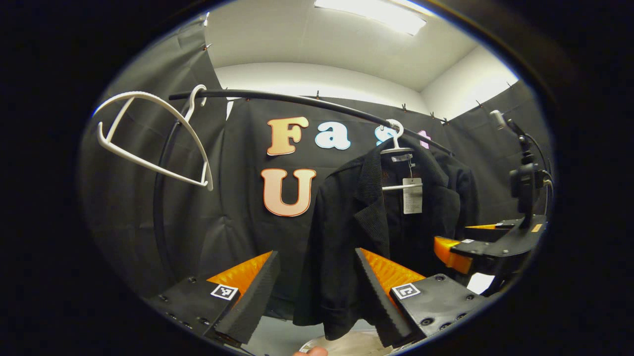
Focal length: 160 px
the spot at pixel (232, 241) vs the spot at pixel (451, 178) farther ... the spot at pixel (232, 241)
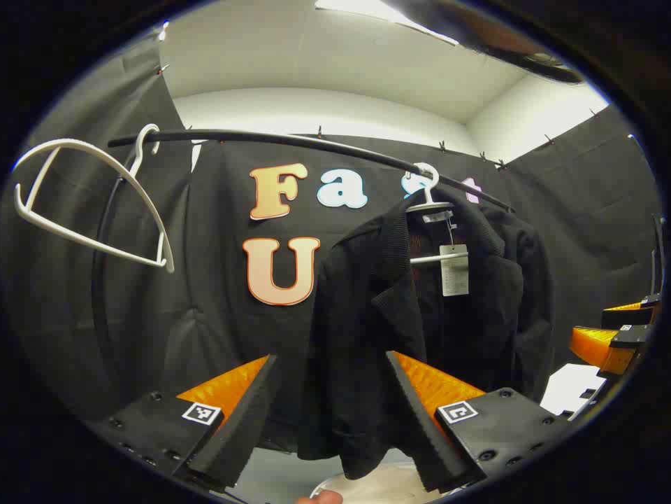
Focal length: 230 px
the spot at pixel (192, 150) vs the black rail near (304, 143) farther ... the spot at pixel (192, 150)
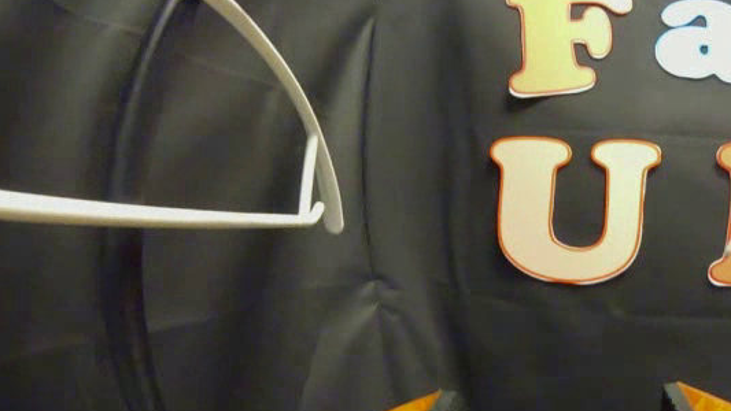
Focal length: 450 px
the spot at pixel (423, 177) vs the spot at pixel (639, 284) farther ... the spot at pixel (423, 177)
